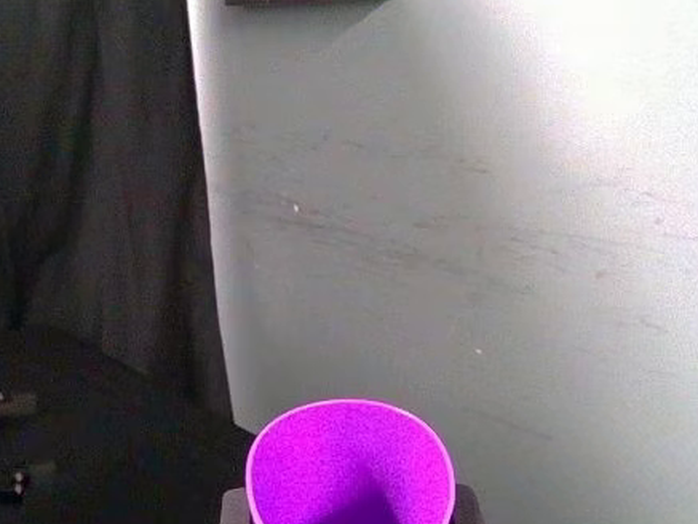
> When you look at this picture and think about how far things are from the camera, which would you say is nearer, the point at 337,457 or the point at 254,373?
The point at 337,457
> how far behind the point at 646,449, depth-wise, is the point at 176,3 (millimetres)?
176 mm
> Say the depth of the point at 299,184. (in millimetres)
945 mm
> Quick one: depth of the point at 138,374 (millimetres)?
798 mm
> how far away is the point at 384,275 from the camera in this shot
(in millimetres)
889 mm
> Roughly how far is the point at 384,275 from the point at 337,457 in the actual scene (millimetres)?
724 mm
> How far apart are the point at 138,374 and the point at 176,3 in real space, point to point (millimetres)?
532 mm
